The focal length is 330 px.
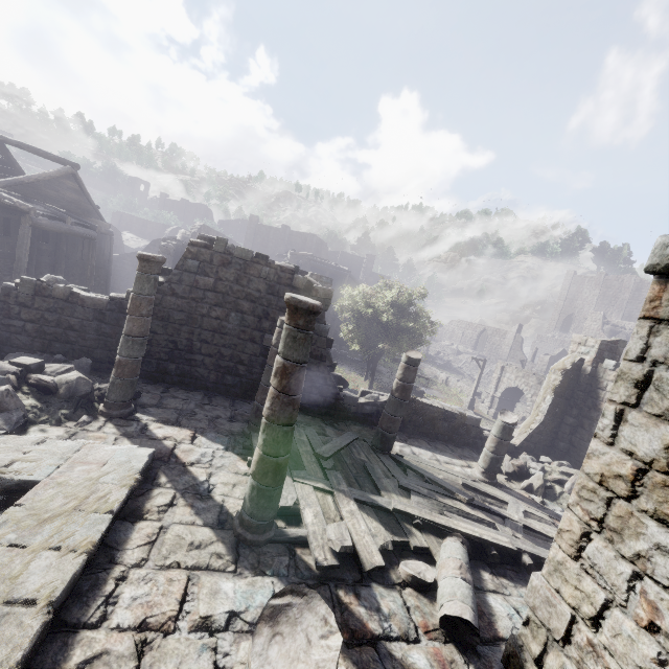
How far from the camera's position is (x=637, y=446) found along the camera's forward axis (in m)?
2.62

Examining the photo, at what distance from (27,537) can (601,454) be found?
628 centimetres

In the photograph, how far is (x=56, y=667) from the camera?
127 inches

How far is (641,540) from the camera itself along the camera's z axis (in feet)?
8.09

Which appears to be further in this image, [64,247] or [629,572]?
[64,247]

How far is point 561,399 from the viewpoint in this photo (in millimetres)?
13586

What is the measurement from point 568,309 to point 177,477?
73.3m

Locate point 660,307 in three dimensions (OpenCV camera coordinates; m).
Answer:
(2.60, -0.21, 2.67)

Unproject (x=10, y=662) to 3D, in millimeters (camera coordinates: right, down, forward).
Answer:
(-2824, 2861, 2920)

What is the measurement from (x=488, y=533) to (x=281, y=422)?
5045 millimetres

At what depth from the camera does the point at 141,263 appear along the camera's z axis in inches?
304

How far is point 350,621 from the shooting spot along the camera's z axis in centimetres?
455

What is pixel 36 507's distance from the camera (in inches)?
177

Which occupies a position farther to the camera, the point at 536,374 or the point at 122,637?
the point at 536,374

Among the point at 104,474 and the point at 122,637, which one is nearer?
the point at 122,637

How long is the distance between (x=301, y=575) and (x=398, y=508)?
2.53 m

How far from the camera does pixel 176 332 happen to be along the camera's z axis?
10562 mm

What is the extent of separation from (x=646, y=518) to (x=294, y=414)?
4.06m

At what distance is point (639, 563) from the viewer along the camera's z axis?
245 cm

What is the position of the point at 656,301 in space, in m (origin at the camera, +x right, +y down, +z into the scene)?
(2.60, -0.27, 2.70)

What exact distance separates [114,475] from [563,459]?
15440mm

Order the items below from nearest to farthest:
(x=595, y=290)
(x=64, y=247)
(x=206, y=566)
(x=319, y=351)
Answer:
(x=206, y=566), (x=319, y=351), (x=64, y=247), (x=595, y=290)

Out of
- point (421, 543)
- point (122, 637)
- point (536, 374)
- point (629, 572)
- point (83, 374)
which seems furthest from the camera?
point (536, 374)
